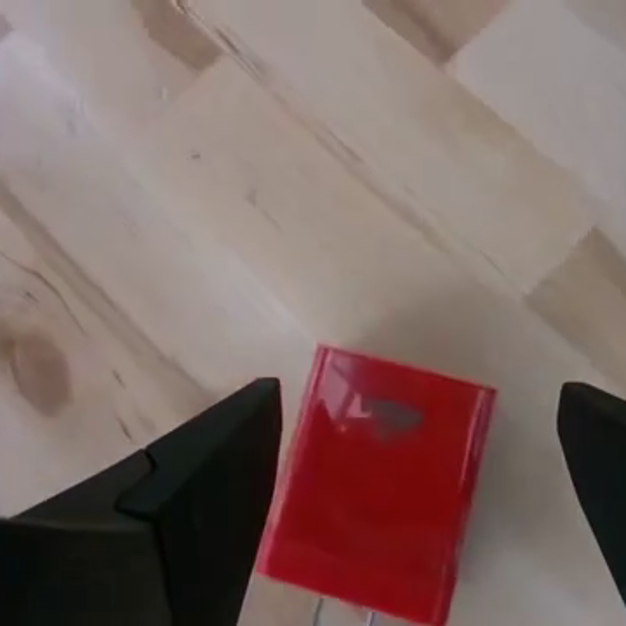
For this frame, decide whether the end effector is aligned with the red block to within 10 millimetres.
no

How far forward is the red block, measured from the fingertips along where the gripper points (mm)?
12 millimetres

